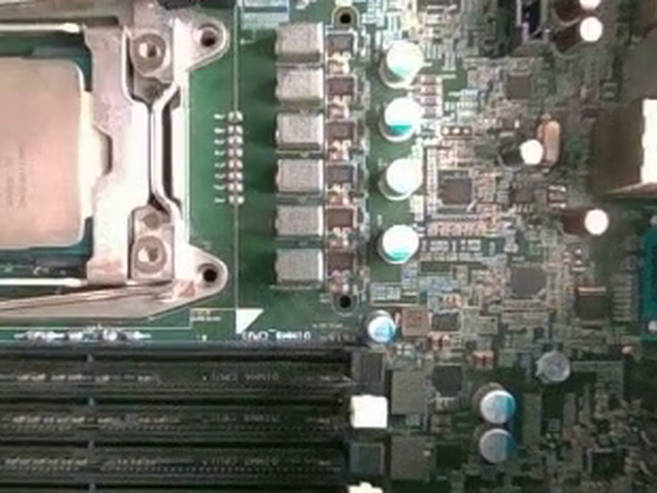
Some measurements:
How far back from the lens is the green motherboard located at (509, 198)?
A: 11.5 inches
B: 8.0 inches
B
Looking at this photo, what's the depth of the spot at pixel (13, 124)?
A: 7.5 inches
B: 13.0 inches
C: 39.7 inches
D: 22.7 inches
A
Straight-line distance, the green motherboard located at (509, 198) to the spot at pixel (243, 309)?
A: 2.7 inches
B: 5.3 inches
A
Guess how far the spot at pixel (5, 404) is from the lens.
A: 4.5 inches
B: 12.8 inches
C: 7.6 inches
C
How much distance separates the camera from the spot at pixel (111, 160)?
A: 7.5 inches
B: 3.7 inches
A
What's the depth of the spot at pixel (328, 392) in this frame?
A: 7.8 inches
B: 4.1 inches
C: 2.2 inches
A
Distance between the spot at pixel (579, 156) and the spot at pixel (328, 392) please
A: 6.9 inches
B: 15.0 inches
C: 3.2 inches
C
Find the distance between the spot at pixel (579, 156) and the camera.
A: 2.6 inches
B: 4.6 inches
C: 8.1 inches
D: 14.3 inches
C
